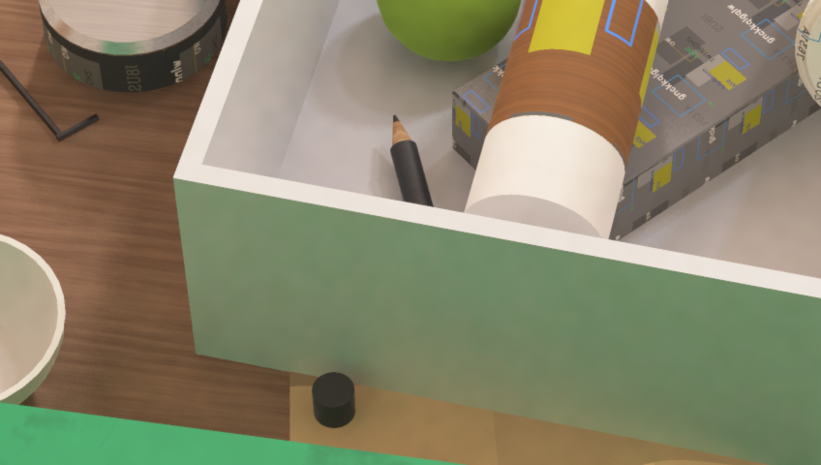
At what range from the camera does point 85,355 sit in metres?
1.227

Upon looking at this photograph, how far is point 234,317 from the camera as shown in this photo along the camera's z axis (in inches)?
47.14

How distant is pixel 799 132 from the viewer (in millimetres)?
1292

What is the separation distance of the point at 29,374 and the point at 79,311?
0.070 m

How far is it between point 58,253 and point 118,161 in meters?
0.057

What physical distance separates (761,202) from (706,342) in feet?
0.502

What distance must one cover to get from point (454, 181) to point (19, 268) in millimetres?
197

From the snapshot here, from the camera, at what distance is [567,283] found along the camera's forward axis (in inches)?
44.19

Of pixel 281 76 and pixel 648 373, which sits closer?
pixel 648 373

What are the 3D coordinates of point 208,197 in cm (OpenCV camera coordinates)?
(-8.0, -1.4, 113.6)

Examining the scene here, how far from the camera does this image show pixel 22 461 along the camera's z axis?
25.10 inches

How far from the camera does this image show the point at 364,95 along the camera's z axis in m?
1.309

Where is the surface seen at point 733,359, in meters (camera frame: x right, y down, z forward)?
(0.128, 0.050, 1.135)

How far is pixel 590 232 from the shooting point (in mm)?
1162

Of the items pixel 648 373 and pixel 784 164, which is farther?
pixel 784 164

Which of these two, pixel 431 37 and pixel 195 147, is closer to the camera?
pixel 195 147

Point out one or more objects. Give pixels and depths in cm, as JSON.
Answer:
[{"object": "cap", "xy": [333, 400], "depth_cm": 119.0}]

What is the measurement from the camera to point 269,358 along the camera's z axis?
1216 millimetres
